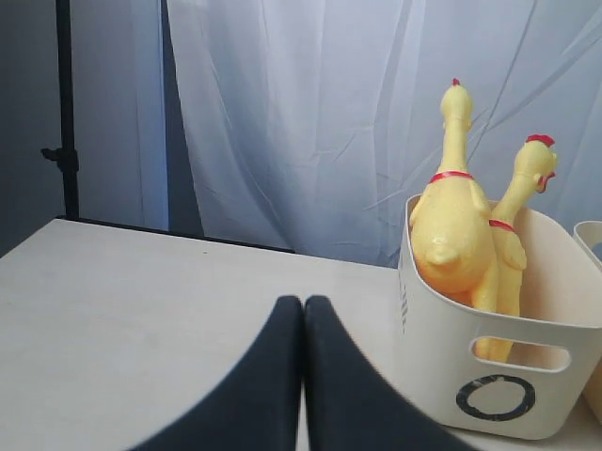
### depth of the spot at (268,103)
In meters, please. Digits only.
0.782

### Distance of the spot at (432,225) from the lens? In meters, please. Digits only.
0.449

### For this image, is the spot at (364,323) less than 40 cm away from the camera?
no

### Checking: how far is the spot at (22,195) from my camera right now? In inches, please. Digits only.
38.0

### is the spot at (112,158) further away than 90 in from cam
no

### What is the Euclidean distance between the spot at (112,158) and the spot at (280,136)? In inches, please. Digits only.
17.7

